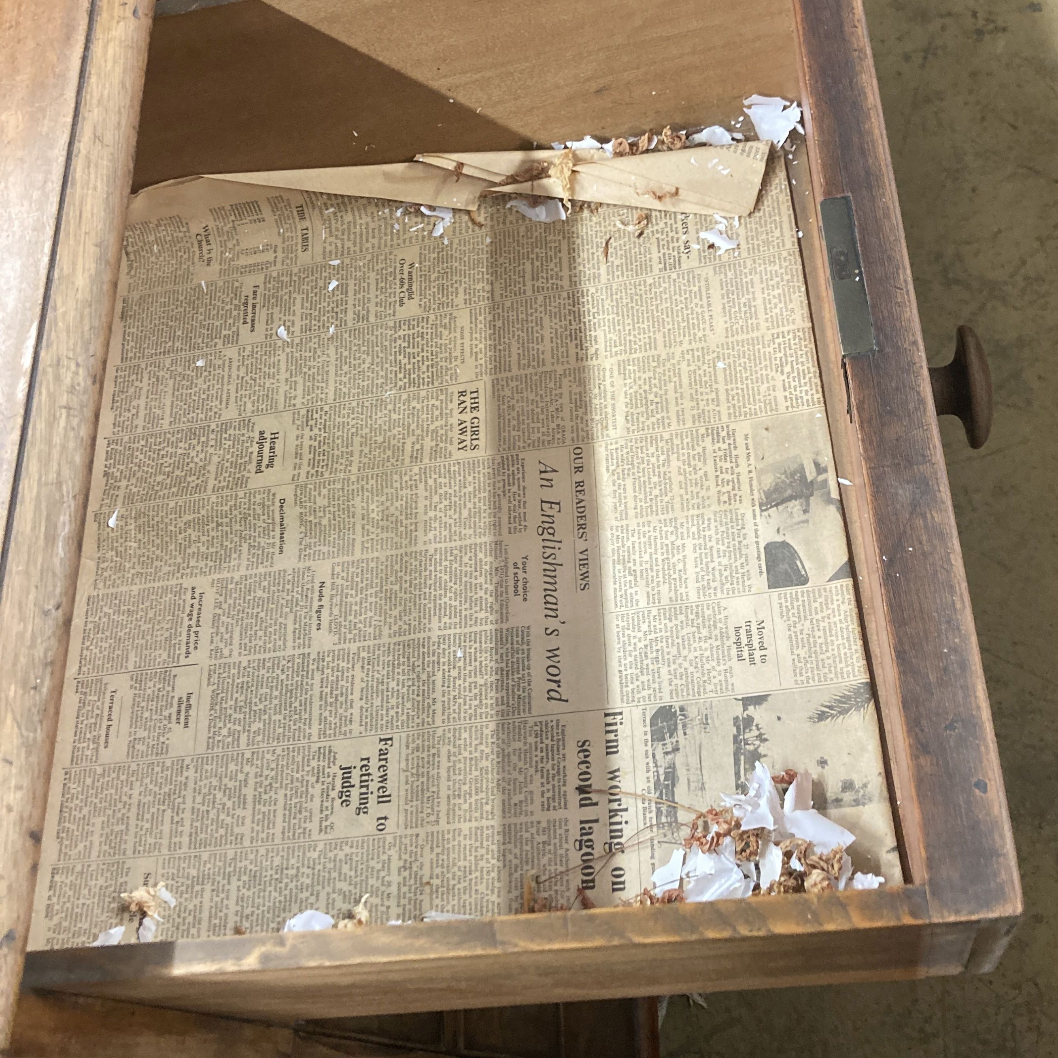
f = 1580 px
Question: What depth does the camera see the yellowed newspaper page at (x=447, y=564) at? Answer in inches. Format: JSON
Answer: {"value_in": 28.5}

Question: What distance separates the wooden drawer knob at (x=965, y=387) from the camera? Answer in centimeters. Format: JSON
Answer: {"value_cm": 70.4}

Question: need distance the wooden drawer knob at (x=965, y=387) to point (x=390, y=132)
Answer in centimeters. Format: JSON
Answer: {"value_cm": 30.7}

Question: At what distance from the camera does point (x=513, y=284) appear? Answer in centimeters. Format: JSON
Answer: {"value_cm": 79.0}

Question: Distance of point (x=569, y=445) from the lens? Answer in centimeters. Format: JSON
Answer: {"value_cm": 74.6}

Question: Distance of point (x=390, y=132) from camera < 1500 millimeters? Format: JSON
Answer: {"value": true}

